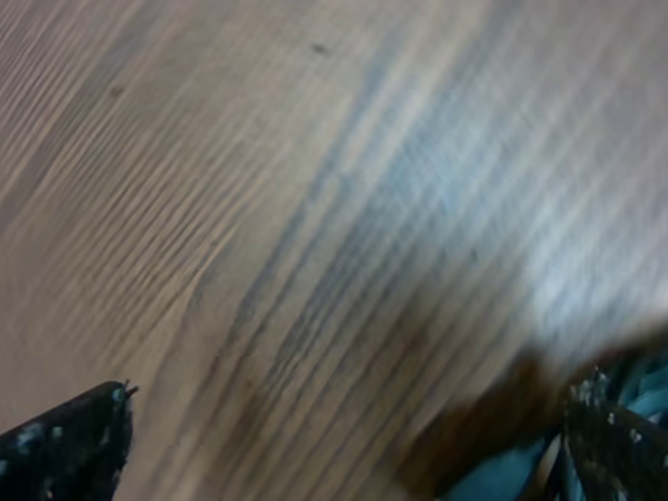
Depth of the point at (263, 362) minus depth of the point at (631, 181)?
Roughly 0.029 meters
Depth of the point at (121, 277) minus depth of the point at (468, 170)?
Roughly 0.032 meters
Depth of the point at (135, 479) minus depth of the point at (540, 366)?
Roughly 0.035 meters
